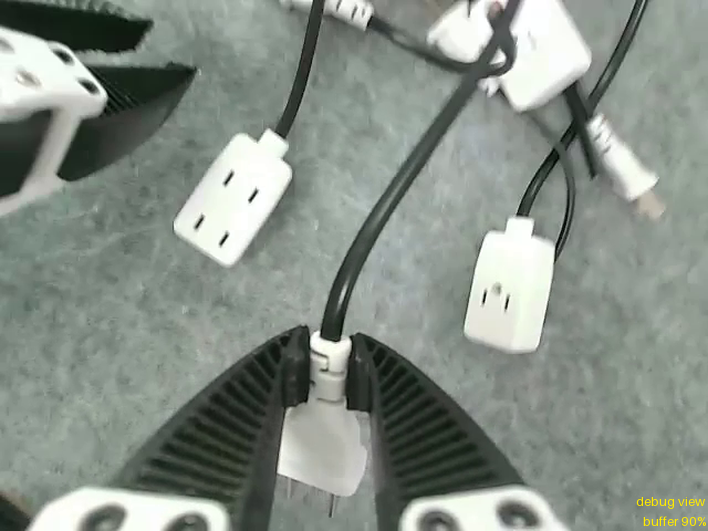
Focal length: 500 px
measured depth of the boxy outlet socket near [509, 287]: 222 millimeters
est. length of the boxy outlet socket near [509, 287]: 61 millimeters
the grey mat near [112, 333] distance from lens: 230 millimeters
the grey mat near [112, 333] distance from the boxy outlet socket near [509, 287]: 180 millimeters
